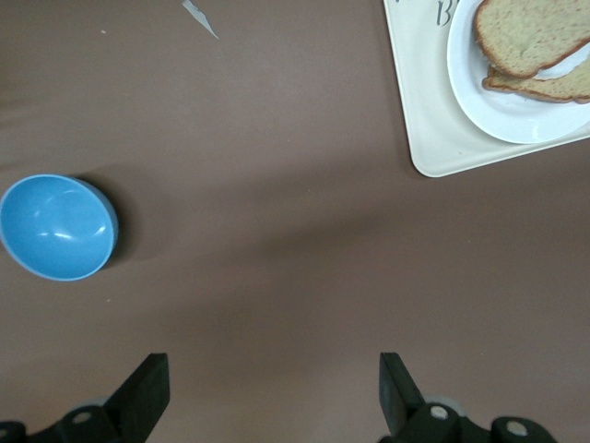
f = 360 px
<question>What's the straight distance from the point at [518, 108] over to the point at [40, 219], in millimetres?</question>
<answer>It comes to 636 mm.</answer>
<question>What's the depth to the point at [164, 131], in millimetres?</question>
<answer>That's 455 mm.</answer>
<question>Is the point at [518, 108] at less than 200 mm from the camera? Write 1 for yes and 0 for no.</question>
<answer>0</answer>
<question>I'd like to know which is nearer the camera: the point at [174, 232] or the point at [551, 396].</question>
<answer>It looks like the point at [174, 232] is nearer.</answer>
